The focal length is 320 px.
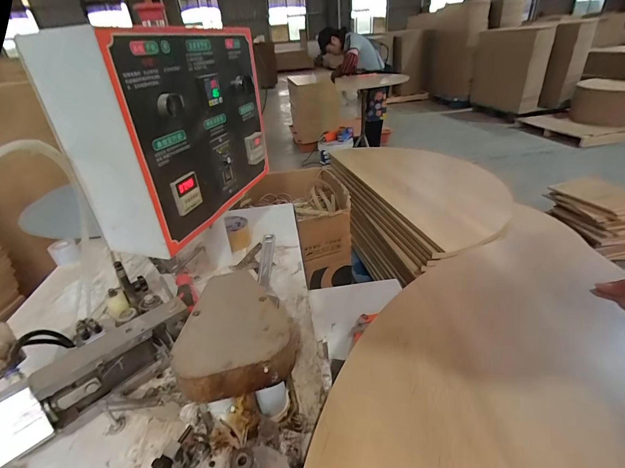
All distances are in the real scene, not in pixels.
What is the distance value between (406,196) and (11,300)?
1.42m

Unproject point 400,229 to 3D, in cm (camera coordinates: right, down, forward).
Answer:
(31.8, -1.5, 117.3)

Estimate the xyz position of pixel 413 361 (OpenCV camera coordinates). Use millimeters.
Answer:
(124, 157, 396)

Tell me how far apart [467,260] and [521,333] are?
14.7 cm

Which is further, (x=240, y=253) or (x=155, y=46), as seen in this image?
(x=240, y=253)

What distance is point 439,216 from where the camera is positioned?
55.81 inches

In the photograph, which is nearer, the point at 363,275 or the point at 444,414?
the point at 444,414

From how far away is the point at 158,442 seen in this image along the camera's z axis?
364 millimetres

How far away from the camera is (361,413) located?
35.0 centimetres

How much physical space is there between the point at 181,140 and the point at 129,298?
27.3 centimetres

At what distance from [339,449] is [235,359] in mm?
135

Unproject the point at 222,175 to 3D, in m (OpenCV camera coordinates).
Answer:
(-0.149, -0.097, 0.532)

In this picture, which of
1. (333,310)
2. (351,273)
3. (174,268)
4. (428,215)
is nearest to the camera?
(174,268)

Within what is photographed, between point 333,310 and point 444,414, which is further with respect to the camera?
point 333,310

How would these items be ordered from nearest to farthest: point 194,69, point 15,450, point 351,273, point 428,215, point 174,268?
1. point 15,450
2. point 194,69
3. point 174,268
4. point 428,215
5. point 351,273

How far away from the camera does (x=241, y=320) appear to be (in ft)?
1.18

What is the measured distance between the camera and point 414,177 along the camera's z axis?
4.412ft

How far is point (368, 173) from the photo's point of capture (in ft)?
4.33

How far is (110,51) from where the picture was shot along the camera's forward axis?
12.81 inches

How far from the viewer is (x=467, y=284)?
0.52m

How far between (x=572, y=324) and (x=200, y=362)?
0.48 m

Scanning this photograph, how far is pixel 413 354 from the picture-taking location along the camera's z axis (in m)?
0.40

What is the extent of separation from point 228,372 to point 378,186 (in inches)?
44.00
